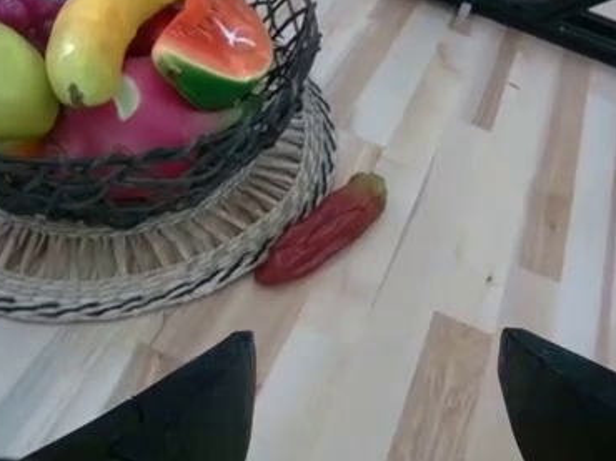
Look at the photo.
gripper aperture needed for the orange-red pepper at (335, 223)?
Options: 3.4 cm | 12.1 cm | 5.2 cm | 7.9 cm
3.4 cm

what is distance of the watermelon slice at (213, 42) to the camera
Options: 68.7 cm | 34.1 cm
34.1 cm

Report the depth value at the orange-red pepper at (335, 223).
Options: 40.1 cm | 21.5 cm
40.1 cm

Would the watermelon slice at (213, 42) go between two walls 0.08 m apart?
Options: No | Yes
Yes

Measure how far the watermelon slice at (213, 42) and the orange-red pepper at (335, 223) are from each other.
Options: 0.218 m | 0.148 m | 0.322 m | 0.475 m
0.148 m

